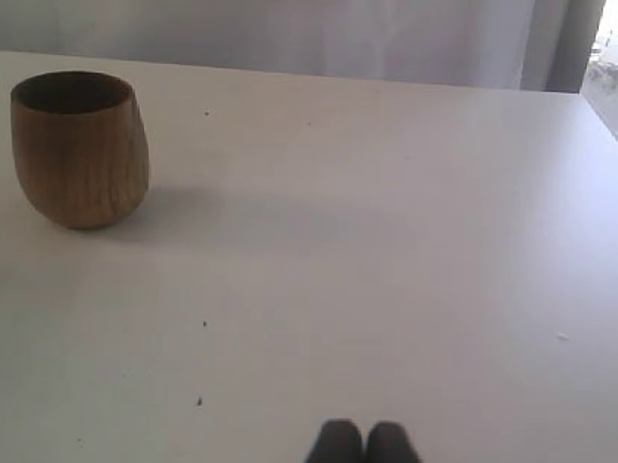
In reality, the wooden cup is 0.074 m wide.
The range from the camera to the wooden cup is 0.410 m.
